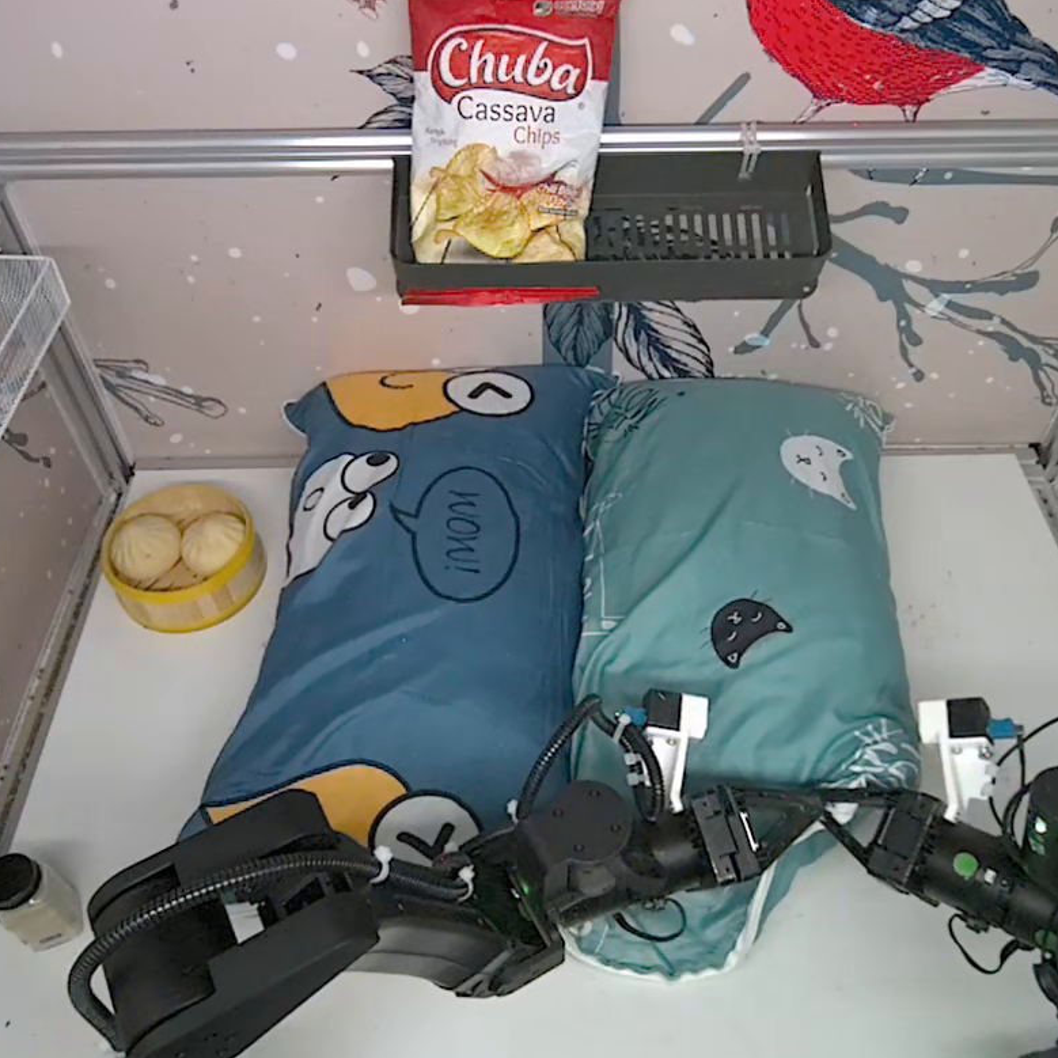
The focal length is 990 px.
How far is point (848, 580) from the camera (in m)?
0.918
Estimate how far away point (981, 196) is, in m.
1.023
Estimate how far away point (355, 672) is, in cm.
87.4
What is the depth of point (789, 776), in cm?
79.6
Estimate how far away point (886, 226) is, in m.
1.046
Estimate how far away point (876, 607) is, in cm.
93.0
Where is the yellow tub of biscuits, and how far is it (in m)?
(179, 558), 1.086 m
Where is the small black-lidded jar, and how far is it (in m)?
(14, 878), 0.798 m
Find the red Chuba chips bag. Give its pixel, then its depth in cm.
(514, 82), 84.2 cm
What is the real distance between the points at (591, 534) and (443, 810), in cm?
33.1
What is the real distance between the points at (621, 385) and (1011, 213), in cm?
45.0
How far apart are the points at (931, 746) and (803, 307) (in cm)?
59.3
